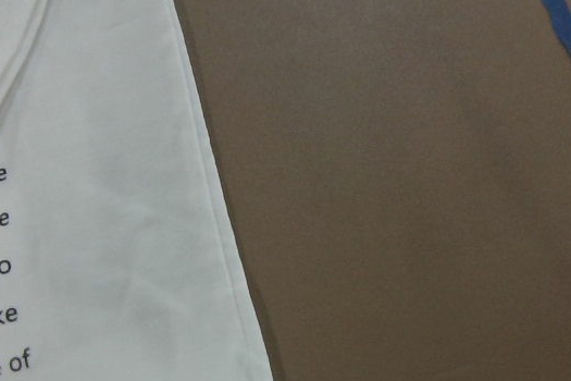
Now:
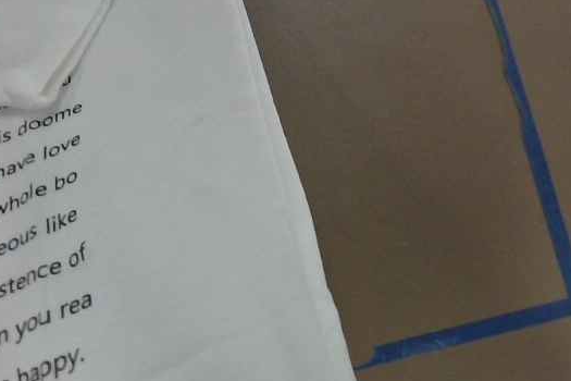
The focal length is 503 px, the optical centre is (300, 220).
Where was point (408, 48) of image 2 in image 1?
[470, 144]
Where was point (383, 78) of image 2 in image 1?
[438, 190]
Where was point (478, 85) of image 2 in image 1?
out of view
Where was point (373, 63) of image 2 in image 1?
[423, 169]
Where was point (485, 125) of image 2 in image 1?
out of view
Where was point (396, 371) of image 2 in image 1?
out of view
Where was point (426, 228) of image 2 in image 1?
out of view
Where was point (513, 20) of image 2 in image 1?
out of view
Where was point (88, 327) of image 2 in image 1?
out of view
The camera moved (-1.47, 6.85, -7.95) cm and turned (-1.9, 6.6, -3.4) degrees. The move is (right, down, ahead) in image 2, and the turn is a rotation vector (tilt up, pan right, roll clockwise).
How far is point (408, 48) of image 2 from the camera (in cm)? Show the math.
Same point in image 1: (470, 144)
Lens distortion: small
With the camera's turn undone = (470, 144) rotated by (1.9, -6.6, 3.4) degrees = (413, 138)
Disparity in y = 138 - 48 = 90 px
Pixels from centre = 138 - 220 = -82 px
Depth = (focal length * move down - pixels from centre * move ahead) / disparity = (503 * 6.85 - (-82) * (-7.95)) / 90 = (3445.55 - 651.9) / 90 = 2793.65 / 90 = 31.0 cm
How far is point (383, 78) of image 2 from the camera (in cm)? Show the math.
Same point in image 1: (438, 190)
Lens distortion: small
With the camera's turn undone = (438, 190) rotated by (1.9, -6.6, 3.4) degrees = (380, 181)
Disparity in y = 181 - 78 = 103 px
Pixels from centre = 181 - 220 = -39 px
Depth = (focal length * move down - pixels from centre * move ahead) / disparity = (503 * 6.85 - (-39) * (-7.95)) / 103 = (3445.55 - 310.05) / 103 = 3135.5 / 103 = 30.4 cm
